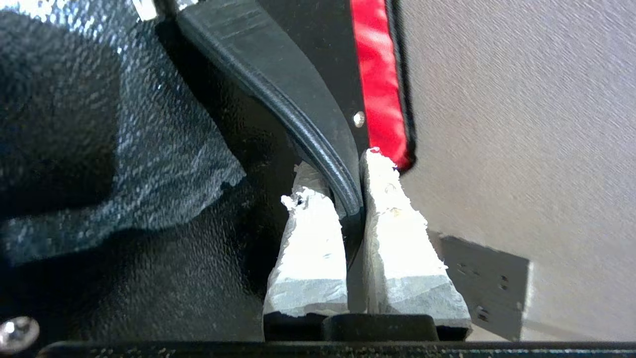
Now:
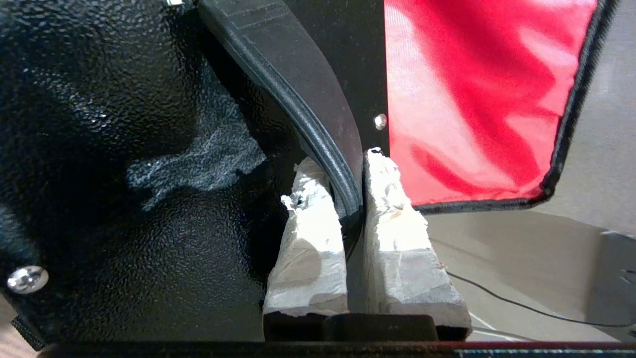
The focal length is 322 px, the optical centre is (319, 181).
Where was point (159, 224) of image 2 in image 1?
moved
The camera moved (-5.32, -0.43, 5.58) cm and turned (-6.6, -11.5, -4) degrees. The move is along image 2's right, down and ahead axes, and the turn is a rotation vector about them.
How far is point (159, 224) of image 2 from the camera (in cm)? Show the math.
In image 1: it moved, so can't triangulate
Estimated depth ≈ 10.3 cm
